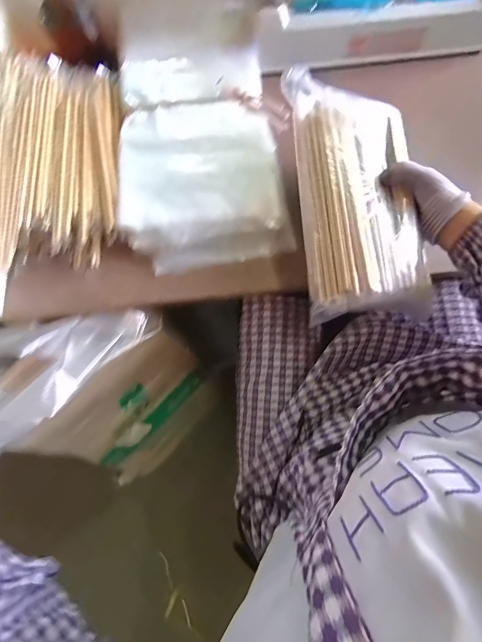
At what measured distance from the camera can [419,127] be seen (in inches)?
23.25

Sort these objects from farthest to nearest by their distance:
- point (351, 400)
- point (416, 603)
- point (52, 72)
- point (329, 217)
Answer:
point (52, 72) > point (351, 400) > point (329, 217) > point (416, 603)

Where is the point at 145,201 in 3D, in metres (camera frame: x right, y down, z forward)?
(-0.127, -0.159, 0.429)

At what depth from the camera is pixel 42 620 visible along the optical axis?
0.248 meters

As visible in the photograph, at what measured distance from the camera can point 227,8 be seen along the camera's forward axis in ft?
1.598

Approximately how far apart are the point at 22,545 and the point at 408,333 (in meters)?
0.853

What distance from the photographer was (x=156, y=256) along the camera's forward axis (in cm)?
44.1

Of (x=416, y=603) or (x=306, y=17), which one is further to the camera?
(x=306, y=17)

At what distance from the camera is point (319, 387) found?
1.447 feet

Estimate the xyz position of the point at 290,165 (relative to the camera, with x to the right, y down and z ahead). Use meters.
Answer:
(0.070, -0.223, 0.463)

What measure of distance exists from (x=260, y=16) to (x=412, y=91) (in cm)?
28.4

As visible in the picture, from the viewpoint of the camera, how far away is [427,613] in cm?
13.1

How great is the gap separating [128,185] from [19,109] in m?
0.192

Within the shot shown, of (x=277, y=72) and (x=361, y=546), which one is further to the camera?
(x=277, y=72)

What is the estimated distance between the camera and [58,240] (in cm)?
39.8

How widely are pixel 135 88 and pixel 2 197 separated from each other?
0.843 ft

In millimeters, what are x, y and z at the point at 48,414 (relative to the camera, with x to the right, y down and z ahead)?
(-225, 110, 378)

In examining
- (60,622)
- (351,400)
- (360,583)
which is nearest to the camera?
(360,583)

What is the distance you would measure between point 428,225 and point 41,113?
0.542m

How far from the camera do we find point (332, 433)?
390mm

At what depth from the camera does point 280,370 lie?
442mm

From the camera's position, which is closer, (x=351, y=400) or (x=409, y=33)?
(x=351, y=400)

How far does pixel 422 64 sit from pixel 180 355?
25.47 inches
